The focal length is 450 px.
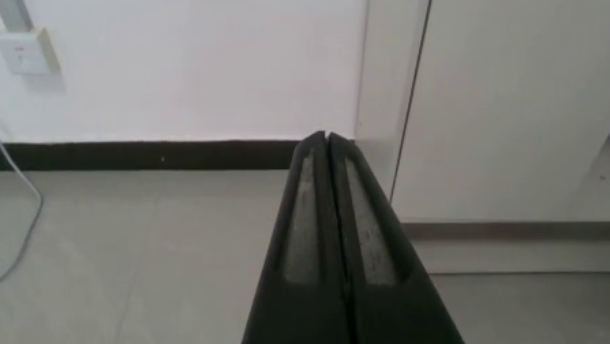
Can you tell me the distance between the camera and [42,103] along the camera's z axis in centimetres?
83.7

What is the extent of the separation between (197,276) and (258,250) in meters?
0.116

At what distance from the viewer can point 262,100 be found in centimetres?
86.0

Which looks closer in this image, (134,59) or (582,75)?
(582,75)

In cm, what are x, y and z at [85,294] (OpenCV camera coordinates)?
(-37.6, 20.8, 74.3)

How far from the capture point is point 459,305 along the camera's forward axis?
0.762m

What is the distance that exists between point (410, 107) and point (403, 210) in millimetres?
184

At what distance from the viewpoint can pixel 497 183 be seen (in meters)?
0.636

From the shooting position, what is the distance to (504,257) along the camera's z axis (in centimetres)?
80.5

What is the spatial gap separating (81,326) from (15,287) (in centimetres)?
15.3

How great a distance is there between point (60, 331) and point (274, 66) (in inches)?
22.52

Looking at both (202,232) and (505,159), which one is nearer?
(505,159)

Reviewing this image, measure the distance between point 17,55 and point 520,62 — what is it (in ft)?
2.572

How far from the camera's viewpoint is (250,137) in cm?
91.2

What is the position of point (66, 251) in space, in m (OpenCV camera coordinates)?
(-0.441, 0.147, 0.799)

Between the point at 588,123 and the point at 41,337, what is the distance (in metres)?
0.848

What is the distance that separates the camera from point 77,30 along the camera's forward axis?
2.467 feet

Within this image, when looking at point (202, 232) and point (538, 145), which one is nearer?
point (538, 145)

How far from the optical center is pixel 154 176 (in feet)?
3.070

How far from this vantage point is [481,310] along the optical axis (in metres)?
0.760

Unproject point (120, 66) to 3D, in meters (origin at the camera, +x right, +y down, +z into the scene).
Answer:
(-0.339, -0.194, 0.798)
